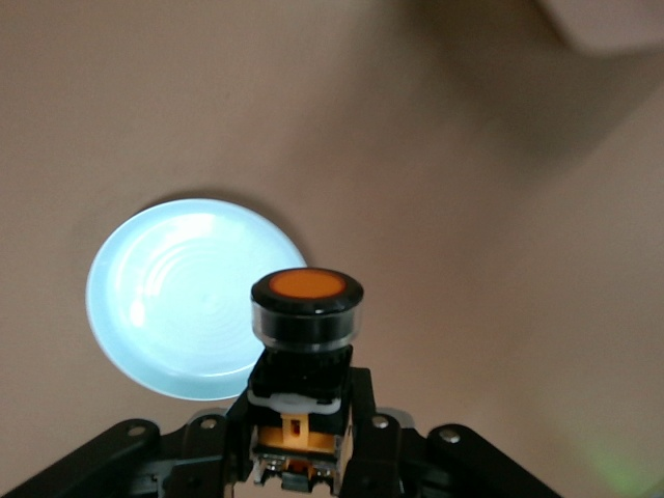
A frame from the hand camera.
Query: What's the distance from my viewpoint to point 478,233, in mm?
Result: 379
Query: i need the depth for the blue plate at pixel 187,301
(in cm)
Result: 35.2
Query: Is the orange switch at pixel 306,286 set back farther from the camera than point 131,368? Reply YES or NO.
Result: NO
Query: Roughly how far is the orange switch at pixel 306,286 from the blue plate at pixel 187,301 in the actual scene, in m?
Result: 0.256
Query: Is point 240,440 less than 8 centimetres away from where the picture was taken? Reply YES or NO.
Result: NO
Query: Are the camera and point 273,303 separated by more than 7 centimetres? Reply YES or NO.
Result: YES
